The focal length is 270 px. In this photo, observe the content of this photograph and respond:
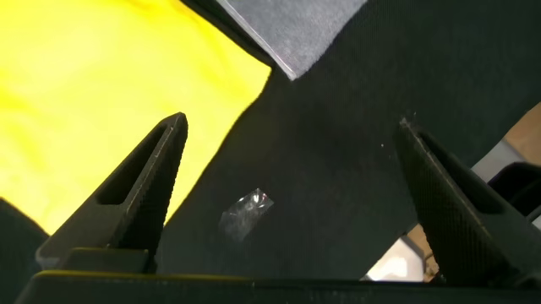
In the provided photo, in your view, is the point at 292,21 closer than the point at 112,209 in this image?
No

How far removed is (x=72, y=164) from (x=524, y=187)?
0.522 meters

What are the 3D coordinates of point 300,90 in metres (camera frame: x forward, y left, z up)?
(0.263, -0.034, 0.058)

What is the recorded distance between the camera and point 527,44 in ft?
0.824

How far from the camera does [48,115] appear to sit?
0.271 meters

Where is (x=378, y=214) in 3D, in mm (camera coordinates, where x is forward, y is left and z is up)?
(281, -117, -66)

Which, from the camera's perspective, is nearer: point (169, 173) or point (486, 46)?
point (169, 173)

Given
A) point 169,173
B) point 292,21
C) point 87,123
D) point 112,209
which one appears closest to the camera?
point 112,209

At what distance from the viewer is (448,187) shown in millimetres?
84

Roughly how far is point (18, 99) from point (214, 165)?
20.2cm

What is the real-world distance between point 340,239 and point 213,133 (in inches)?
6.77

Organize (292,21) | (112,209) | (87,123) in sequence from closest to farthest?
1. (112,209)
2. (292,21)
3. (87,123)

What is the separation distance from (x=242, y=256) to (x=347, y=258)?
11.3 centimetres

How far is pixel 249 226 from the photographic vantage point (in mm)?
286

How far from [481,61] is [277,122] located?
0.200 m

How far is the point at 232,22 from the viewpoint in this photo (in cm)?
25.5

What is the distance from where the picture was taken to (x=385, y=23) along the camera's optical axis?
0.251 metres

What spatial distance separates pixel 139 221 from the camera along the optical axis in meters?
0.078

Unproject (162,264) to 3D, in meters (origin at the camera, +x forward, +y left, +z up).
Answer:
(0.296, 0.112, -0.124)

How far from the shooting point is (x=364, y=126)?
26.7cm

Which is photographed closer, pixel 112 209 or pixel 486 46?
pixel 112 209

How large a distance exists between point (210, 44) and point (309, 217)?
19.8cm

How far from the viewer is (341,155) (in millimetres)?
272
